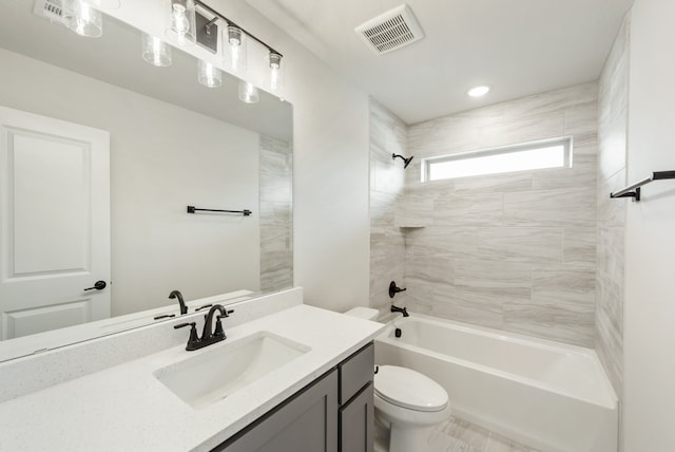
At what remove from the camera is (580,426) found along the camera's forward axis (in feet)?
4.99

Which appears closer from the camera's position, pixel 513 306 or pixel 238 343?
pixel 238 343

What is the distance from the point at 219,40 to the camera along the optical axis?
122cm

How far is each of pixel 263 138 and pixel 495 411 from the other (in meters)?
2.30

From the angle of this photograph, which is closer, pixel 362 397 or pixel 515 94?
pixel 362 397

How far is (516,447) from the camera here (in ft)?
5.52

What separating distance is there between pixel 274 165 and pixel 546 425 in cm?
229

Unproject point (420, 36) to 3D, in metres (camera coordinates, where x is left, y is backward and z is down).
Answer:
(-0.49, -1.56, -1.13)

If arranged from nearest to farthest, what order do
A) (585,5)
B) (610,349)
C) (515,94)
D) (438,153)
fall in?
(585,5) → (610,349) → (515,94) → (438,153)

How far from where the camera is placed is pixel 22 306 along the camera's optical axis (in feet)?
2.52

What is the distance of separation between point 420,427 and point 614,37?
2.52 m

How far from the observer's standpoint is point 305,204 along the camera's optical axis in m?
1.68

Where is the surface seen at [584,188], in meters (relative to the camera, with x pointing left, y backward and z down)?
(-1.95, -2.06, -0.29)

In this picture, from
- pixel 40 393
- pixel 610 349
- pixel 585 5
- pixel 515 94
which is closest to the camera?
pixel 40 393

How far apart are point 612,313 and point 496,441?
1093 millimetres

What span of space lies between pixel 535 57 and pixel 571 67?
33 centimetres

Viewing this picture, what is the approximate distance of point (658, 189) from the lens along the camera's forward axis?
1.01 meters

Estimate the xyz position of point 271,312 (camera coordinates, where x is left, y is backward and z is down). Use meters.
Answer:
(0.36, -1.41, 0.46)

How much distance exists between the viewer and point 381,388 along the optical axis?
1538mm

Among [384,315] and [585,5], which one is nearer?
[585,5]

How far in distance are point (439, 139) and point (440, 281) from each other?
146cm

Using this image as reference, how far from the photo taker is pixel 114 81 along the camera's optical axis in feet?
3.02

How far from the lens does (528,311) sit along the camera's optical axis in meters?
2.26
